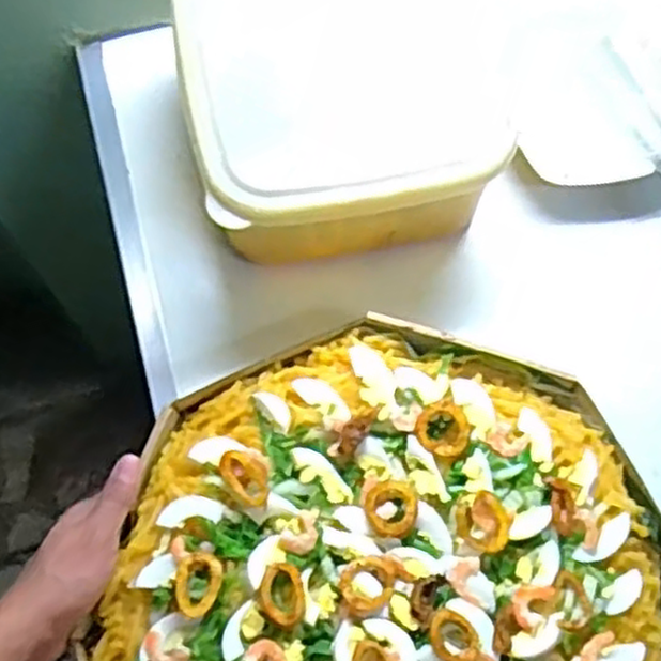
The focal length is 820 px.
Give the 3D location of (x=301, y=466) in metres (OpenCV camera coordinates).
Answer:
(-0.018, 0.085, 0.506)

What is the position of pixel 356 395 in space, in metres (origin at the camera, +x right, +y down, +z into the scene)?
(0.017, 0.042, 0.528)

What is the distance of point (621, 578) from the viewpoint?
502 mm

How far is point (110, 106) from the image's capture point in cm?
65.3

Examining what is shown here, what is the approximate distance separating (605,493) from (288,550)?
20.8 centimetres

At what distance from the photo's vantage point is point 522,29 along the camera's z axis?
0.666 meters

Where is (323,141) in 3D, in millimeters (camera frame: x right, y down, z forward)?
(-5, -132, 581)

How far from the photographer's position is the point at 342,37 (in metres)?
0.615

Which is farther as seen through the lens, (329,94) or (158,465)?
(329,94)

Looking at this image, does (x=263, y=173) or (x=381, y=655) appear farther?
(x=263, y=173)

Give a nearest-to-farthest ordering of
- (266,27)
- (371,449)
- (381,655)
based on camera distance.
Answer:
(381,655), (371,449), (266,27)

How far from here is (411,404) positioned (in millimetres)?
532

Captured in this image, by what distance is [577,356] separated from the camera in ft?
2.006

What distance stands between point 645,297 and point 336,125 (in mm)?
263

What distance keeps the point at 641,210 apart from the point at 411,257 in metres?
0.177

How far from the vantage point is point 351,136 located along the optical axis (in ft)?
1.939

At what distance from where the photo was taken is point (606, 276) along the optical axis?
61.9cm

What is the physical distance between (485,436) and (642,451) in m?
0.138

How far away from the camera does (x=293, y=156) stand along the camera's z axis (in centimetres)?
56.8

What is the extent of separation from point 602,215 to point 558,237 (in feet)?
0.121

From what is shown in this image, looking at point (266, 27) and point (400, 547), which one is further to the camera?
point (266, 27)

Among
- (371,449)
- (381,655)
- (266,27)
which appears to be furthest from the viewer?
(266,27)

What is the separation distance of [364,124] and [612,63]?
0.716 feet
